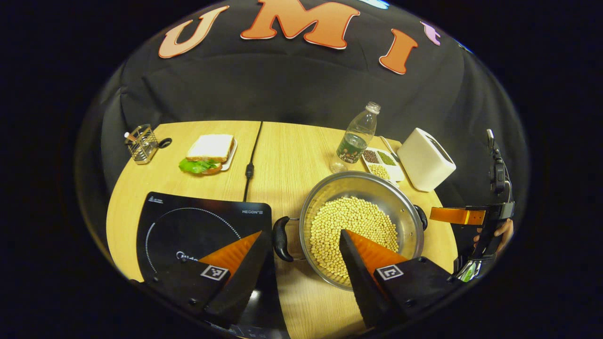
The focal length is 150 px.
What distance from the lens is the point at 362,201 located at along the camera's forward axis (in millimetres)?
321

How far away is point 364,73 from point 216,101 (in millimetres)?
566

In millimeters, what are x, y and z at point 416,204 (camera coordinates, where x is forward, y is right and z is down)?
(377, 376, 120)

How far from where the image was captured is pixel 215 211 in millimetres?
215

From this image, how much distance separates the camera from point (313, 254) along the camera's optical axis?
0.740ft

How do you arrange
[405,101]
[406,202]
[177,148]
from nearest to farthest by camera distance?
[406,202] < [177,148] < [405,101]

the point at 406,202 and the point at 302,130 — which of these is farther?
the point at 302,130

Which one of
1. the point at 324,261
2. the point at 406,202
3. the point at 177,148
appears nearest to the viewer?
the point at 324,261

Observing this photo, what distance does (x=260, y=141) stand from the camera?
44.4cm

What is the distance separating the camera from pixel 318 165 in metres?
0.417

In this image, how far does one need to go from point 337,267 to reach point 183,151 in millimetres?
504

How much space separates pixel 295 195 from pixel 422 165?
1.422 ft

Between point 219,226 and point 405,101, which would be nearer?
point 219,226

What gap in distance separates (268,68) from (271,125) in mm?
241

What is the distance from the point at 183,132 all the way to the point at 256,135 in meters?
0.291

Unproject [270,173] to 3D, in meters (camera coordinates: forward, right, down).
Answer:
(0.361, -0.076, 0.003)

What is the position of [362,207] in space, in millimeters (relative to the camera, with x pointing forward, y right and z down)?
(310, 136, 92)

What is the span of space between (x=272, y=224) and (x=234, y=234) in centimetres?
8.5

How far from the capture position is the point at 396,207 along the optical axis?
285 mm

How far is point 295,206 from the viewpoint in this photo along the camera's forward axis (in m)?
0.307

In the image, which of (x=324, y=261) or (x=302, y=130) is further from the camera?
(x=302, y=130)

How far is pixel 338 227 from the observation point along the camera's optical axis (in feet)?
0.895

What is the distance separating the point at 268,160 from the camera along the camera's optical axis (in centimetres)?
38.9
